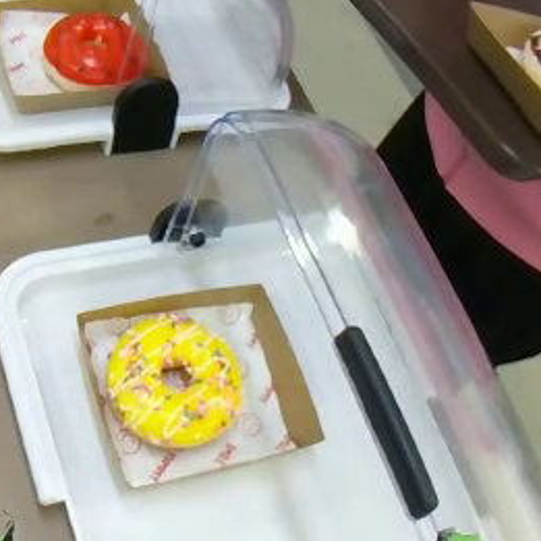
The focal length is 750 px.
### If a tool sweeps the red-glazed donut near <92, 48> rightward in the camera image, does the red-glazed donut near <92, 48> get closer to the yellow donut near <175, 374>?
yes

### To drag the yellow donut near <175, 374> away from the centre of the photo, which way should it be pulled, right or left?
left

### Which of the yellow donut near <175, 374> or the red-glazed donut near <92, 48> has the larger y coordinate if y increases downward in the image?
the yellow donut

